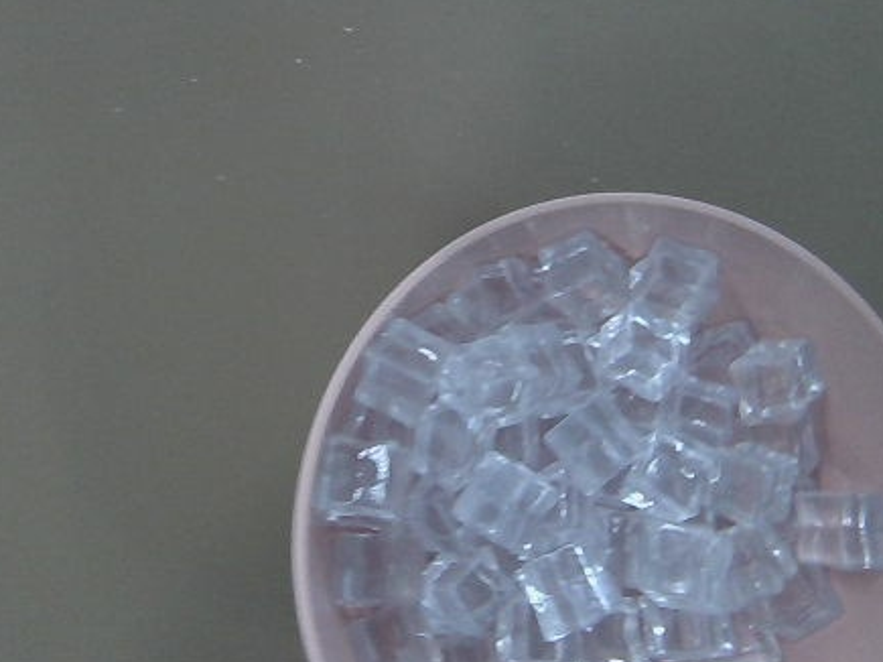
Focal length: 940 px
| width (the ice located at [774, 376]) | 28 mm |
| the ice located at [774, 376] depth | 321 mm |
